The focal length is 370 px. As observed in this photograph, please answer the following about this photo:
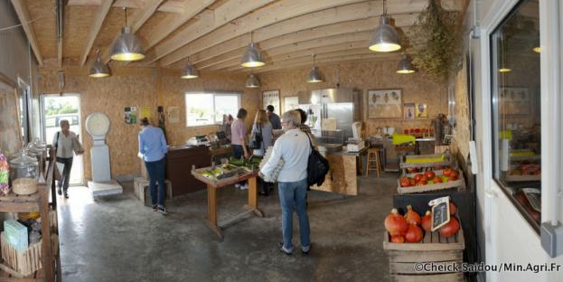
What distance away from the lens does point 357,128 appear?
29.3ft

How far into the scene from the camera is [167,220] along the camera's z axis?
18.9 feet

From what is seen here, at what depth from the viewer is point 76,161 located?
9.58 meters

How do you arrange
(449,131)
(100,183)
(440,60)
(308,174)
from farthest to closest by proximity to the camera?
(100,183)
(449,131)
(308,174)
(440,60)

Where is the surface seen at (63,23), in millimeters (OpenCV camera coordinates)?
(-3083, -1657, 5230)

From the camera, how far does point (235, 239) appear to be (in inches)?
192

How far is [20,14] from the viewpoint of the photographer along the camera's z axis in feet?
13.9

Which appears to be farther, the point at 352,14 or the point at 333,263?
the point at 352,14

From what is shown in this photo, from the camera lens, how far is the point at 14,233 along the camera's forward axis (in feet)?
8.08

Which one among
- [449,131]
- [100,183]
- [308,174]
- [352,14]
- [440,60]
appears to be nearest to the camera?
[440,60]

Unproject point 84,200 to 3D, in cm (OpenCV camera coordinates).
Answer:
(-388, 117, 728)

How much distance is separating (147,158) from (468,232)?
15.8 ft

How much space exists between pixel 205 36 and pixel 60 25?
257cm

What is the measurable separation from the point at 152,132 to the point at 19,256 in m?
3.72

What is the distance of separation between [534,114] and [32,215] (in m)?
3.42

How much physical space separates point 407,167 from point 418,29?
5.21 ft

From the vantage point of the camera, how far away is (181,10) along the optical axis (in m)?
4.90

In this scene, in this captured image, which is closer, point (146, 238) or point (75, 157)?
point (146, 238)

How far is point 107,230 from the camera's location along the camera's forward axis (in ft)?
17.8

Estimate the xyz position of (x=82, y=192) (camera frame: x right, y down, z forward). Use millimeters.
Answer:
(-4333, 1113, 8052)

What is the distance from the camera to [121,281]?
380cm

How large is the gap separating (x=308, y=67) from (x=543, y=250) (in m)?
9.91

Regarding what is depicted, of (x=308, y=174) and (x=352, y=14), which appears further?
(x=352, y=14)
